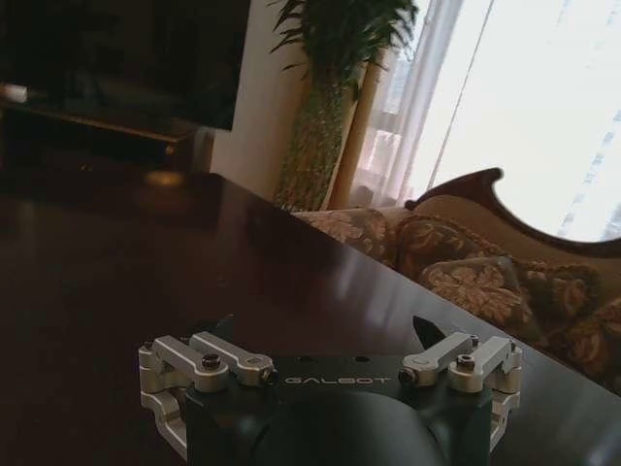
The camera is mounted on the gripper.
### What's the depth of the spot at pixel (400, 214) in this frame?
173.3 centimeters.

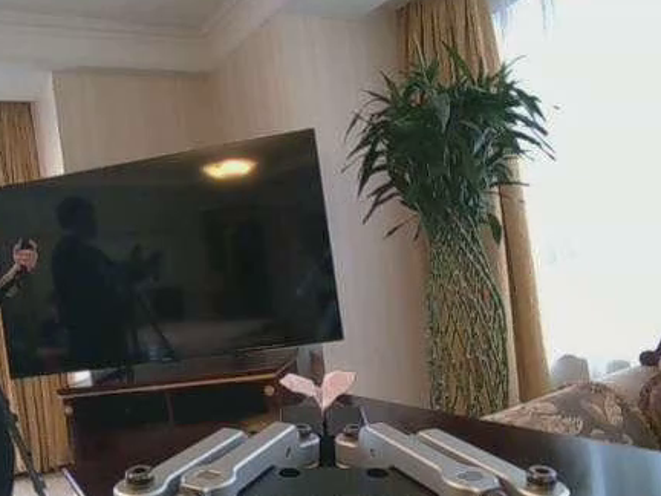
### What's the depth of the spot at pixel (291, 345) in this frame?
265.1 centimeters.

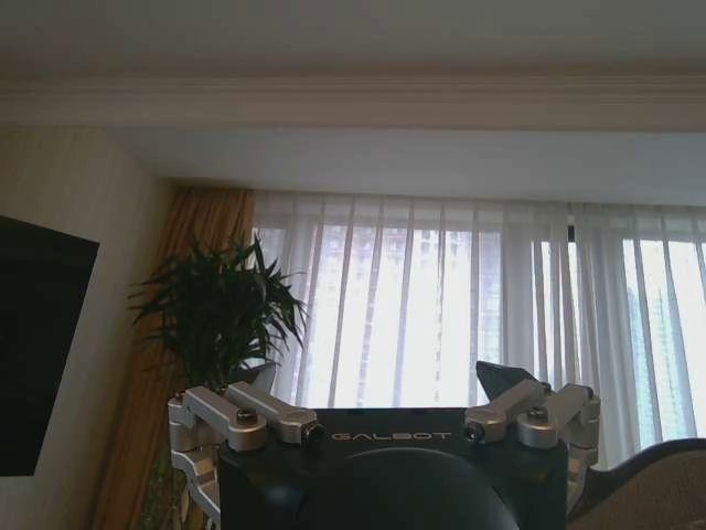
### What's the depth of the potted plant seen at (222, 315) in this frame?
179.3 centimeters.

